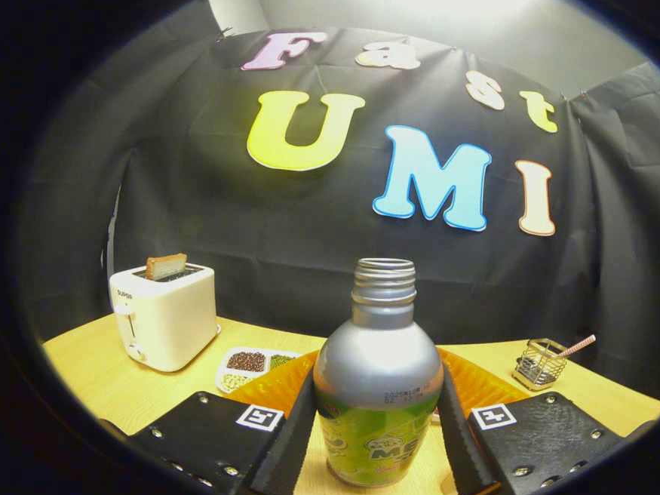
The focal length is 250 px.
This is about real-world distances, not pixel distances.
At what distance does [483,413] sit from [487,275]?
648 millimetres

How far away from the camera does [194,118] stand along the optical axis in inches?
22.85

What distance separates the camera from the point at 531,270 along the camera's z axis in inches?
22.86

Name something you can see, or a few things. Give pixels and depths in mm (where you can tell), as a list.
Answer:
- white toaster (164,317)
- silver metal bottle (377,351): 93 mm
- wooden table (115,389)
- wire basket (539,364)

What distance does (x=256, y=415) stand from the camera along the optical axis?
6.8 cm

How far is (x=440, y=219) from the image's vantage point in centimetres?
57.7

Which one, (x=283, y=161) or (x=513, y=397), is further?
(x=283, y=161)

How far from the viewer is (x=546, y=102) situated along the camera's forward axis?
58.5 centimetres

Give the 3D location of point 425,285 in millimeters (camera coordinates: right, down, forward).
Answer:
(237, 110, 577)

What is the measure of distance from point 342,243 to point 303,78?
59.5cm

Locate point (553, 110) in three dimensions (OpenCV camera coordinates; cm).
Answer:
(94.7, -75.2, 58.5)

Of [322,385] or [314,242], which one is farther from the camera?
[314,242]

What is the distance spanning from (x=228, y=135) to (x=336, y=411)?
718mm

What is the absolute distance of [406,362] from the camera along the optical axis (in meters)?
0.09

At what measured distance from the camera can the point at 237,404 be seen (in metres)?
0.07

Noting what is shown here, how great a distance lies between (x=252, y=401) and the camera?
84 millimetres

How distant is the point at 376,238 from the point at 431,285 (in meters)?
0.20

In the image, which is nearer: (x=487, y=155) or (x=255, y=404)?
(x=255, y=404)
